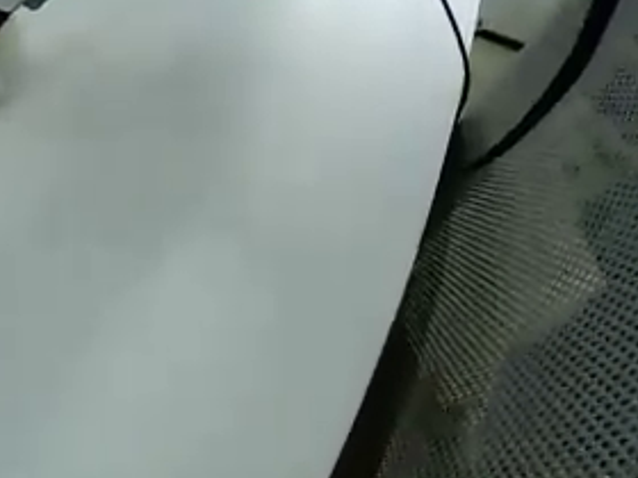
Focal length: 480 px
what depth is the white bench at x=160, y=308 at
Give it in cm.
~18.8 centimeters.
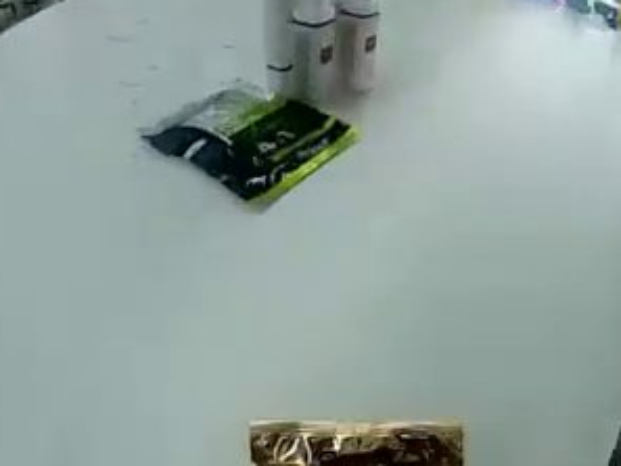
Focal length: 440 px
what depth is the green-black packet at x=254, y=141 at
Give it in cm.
~34.2 centimeters.
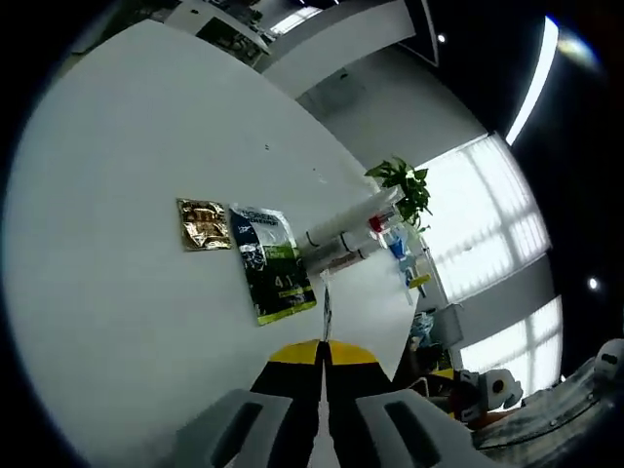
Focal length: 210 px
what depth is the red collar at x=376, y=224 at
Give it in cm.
~30.9 centimeters.
